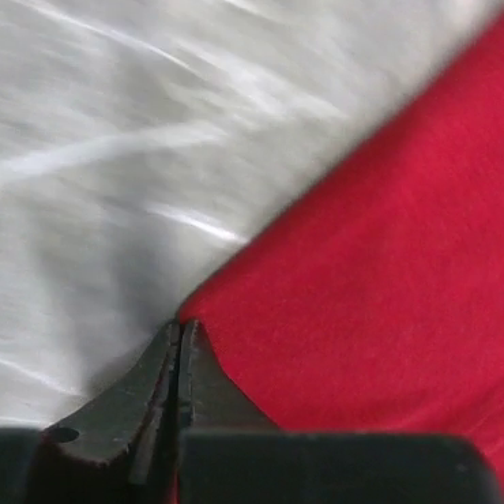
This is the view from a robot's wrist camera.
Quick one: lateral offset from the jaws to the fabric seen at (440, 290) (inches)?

Right: 2.9 inches.

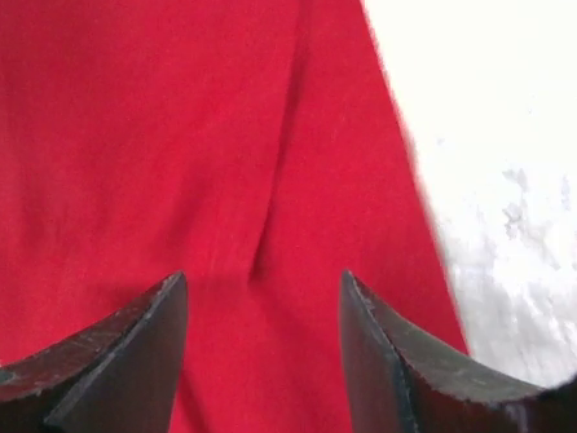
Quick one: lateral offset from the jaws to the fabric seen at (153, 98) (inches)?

Left: 2.4 inches.

